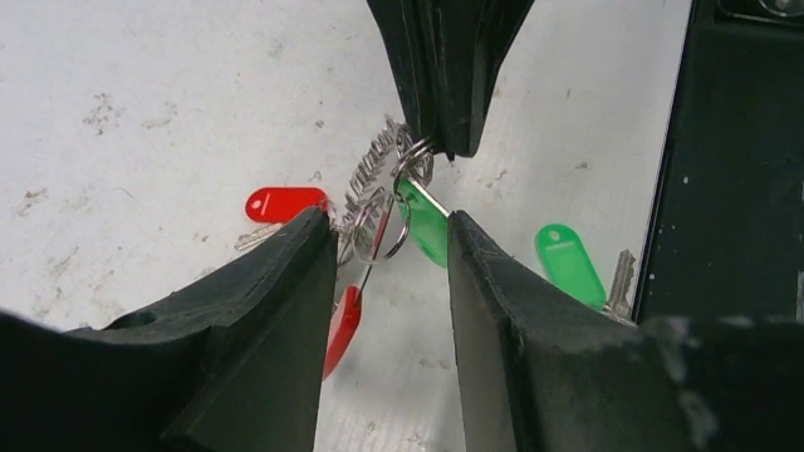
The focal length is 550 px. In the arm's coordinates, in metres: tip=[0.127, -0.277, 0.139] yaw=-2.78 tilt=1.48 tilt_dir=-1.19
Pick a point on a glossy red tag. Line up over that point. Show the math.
Glossy red tag: at (277, 204)
Going straight down, the gripper lands at: (432, 346)
Error right in the picture ≈ -0.085 m
Error up in the picture ≈ 0.079 m
Picture right, in the arm's axes = (cos(yaw), sin(yaw)) = (cos(-2.78), sin(-2.78)) = (-0.935, -0.354)
Picture up, in the arm's axes = (-sin(yaw), cos(yaw)) = (0.354, -0.935)
Move = error right · picture right + error up · picture up = -0.085 · (-0.935, -0.354) + 0.079 · (0.354, -0.935) = (0.107, -0.044) m
Goal = tip + move = (0.127, -0.277) + (0.107, -0.044) = (0.234, -0.321) m
Distance to move = √(0.107² + (-0.044)²) = 0.116 m
Lined up to begin with (within 0.02 m)? 0.116 ≥ 0.02, so no
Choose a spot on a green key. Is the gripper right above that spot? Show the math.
Green key: at (558, 244)
Going straight down, the gripper lands at: (432, 346)
Error right in the picture ≈ 0.064 m
Error up in the picture ≈ 0.047 m
Picture right, in the arm's axes = (cos(yaw), sin(yaw)) = (cos(-2.78), sin(-2.78)) = (-0.935, -0.354)
Picture up, in the arm's axes = (-sin(yaw), cos(yaw)) = (0.354, -0.935)
Move = error right · picture right + error up · picture up = 0.064 · (-0.935, -0.354) + 0.047 · (0.354, -0.935) = (-0.043, -0.067) m
Goal = tip + move = (0.127, -0.277) + (-0.043, -0.067) = (0.084, -0.344) m
Distance to move = √((-0.043)² + (-0.067)²) = 0.080 m
Lined up (within 0.02 m)? 0.080 ≥ 0.02, so no
